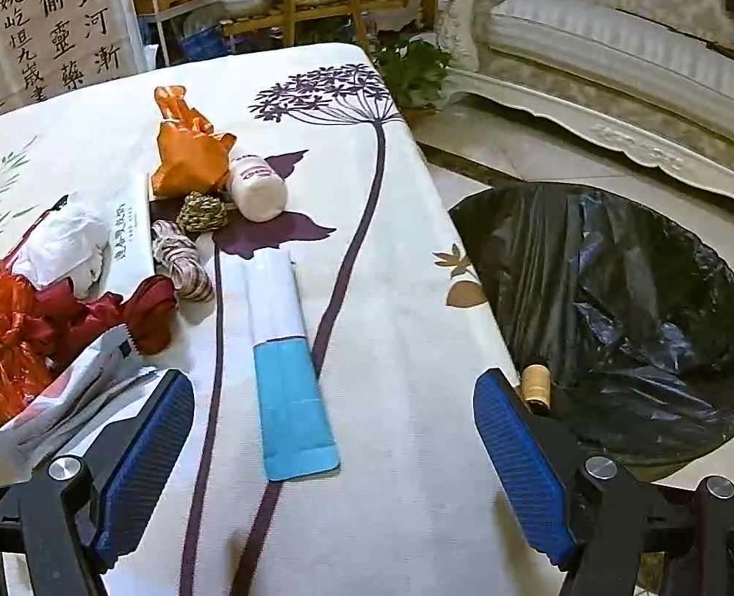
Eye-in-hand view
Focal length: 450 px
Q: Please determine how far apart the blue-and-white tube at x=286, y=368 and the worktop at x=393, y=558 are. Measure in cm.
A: 7.3 centimeters
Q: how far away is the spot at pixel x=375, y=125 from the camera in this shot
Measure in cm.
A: 28.0 centimeters
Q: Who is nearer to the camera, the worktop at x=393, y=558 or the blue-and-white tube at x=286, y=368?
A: The worktop
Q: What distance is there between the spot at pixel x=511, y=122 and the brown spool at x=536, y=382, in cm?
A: 147.7 centimeters
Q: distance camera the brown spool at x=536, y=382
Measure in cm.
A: 32.0 centimeters
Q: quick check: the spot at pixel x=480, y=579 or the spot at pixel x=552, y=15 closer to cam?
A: The spot at pixel x=480, y=579
